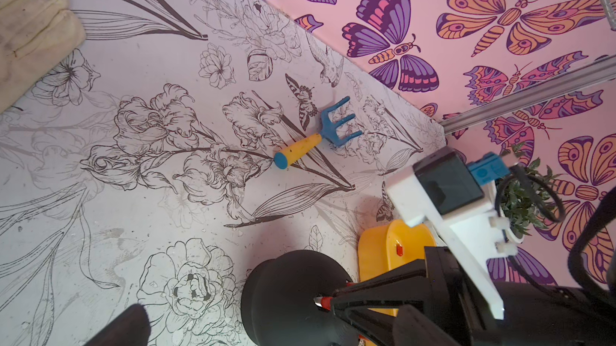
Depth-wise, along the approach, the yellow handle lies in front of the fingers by 287 millimeters.
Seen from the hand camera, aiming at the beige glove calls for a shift up.
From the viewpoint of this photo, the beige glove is 223 millimeters away.
